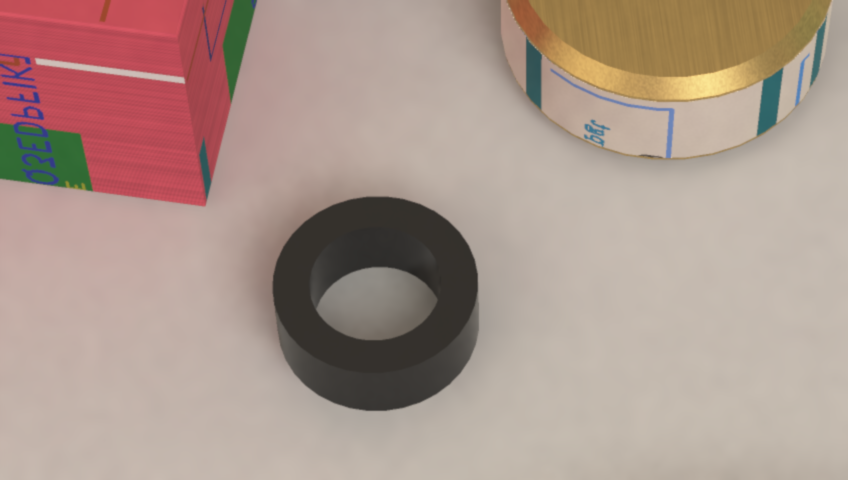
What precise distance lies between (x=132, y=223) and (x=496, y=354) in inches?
3.93

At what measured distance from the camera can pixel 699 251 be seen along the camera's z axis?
2.513 ft

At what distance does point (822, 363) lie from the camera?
2.455ft

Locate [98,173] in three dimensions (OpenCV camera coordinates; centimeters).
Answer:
(-8.2, -1.7, 77.1)

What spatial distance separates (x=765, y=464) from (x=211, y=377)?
0.448 feet

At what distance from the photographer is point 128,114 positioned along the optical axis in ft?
2.445

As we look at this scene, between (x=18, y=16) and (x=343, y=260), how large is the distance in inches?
4.06

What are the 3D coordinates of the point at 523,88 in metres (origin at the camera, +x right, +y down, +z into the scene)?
(0.026, -0.039, 0.787)

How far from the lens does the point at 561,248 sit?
2.518 ft

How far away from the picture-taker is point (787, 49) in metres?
0.758

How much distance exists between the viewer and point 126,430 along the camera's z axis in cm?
74.4

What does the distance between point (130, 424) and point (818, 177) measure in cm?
18.5

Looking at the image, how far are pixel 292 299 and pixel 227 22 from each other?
0.079 meters

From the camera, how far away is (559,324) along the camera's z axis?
2.481 ft

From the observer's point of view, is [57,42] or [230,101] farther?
[230,101]

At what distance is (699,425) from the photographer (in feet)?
2.429

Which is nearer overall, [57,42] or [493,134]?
[57,42]

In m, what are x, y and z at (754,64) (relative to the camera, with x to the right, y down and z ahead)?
(0.081, -0.043, 0.754)

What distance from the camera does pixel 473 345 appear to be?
751mm

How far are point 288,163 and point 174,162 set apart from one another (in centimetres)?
3.6
